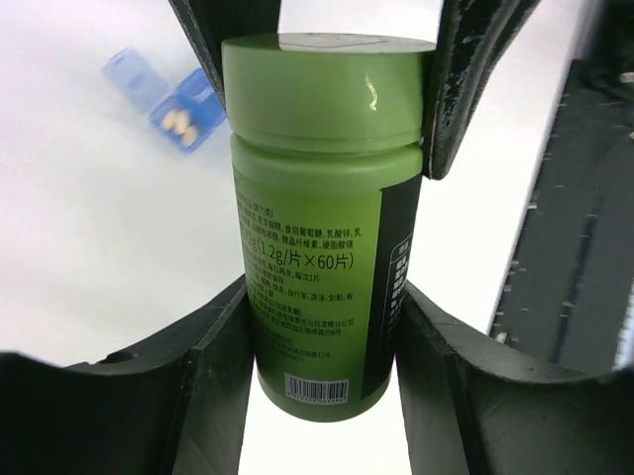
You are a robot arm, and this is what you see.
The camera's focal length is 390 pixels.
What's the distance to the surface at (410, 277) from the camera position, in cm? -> 32.2 centimetres, roughly.
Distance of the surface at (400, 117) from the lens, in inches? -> It's about 3.0 inches away.
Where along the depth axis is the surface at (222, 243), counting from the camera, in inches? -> It's 11.9 inches away.
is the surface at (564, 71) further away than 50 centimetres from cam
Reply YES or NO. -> NO
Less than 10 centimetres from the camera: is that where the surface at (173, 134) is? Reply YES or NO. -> NO
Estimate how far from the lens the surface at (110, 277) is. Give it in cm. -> Roughly 29.0 centimetres from the viewpoint.
